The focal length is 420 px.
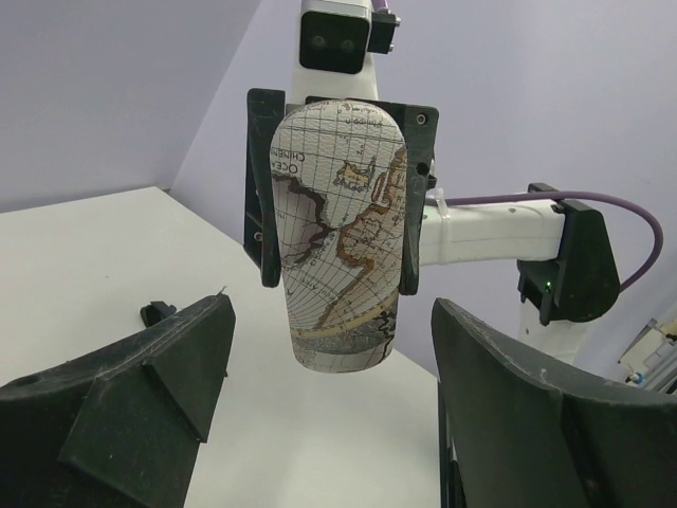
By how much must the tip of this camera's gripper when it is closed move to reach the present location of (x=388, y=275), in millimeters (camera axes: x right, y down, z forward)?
(27, -8, 51)

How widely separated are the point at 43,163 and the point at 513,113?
2.440ft

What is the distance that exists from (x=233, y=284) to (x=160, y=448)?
0.64 metres

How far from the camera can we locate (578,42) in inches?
26.42

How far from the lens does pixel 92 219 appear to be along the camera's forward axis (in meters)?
0.64

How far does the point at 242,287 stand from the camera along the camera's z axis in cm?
71.8

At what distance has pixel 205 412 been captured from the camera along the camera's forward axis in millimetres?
121

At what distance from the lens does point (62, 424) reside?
61 mm

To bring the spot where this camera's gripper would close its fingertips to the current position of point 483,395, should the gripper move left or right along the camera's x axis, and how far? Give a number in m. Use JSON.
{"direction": "right", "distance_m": 0.035}

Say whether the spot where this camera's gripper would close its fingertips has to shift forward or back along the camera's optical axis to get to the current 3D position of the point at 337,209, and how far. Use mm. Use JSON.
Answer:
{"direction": "forward", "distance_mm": 26}

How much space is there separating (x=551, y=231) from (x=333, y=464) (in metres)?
0.36

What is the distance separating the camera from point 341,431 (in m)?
0.56

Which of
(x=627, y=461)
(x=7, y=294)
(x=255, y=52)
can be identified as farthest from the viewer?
(x=255, y=52)

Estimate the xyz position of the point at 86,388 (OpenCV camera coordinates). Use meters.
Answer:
(-0.042, 0.021, 0.067)

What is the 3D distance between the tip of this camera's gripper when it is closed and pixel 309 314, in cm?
6.0

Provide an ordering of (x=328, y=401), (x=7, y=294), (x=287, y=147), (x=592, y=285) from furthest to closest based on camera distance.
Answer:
(x=328, y=401)
(x=7, y=294)
(x=592, y=285)
(x=287, y=147)

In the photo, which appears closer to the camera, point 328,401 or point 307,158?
point 307,158

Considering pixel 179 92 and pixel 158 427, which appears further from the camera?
pixel 179 92

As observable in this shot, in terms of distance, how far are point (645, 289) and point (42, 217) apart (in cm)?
99.8

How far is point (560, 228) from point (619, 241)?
0.46 m

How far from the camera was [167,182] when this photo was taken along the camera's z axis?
897 mm

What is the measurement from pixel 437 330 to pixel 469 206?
10.84 inches

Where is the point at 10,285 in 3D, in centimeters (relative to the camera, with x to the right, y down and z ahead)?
(-37.0, 3.0, 45.4)

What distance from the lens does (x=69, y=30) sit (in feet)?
1.60

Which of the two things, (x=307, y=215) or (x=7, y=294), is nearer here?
(x=307, y=215)

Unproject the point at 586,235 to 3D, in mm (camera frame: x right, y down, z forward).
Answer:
(219, -20, 369)

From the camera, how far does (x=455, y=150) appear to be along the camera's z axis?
76.1cm
